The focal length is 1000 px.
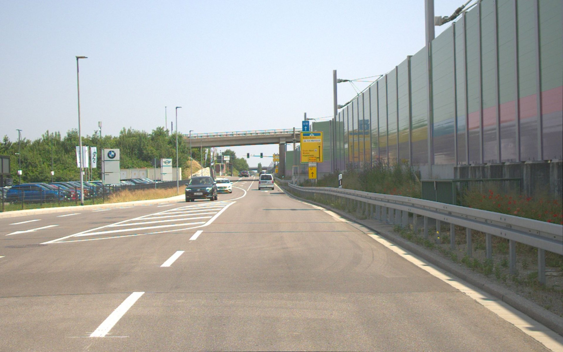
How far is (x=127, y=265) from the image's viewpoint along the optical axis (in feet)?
50.1

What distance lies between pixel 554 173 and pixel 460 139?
12.3m

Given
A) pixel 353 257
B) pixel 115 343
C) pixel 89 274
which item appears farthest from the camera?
pixel 353 257

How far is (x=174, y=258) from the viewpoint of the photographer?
16446 mm

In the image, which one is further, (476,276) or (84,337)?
(476,276)

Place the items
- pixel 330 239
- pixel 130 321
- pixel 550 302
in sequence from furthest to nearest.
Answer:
pixel 330 239 → pixel 550 302 → pixel 130 321

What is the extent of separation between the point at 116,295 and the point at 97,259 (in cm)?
505

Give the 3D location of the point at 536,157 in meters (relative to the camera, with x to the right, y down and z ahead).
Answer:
(6.07, -0.36, 23.78)

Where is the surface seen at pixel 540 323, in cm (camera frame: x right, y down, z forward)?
(247, 143, 952)

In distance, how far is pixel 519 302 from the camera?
10.5 metres

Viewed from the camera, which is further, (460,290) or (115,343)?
(460,290)

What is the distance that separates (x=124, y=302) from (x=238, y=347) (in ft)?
9.68

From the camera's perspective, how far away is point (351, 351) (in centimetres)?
793

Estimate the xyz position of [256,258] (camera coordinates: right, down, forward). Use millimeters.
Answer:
(-375, 1399, 16376)

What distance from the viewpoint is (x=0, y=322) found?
9.60 meters

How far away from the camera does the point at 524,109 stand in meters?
24.7

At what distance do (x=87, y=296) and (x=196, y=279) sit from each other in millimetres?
2003

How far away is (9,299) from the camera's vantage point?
11.6 metres

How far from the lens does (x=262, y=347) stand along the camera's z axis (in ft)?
26.6

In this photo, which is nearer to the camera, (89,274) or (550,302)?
(550,302)

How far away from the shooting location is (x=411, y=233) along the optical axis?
2004cm

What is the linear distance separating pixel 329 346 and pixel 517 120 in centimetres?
1837

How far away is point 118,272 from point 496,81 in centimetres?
1623
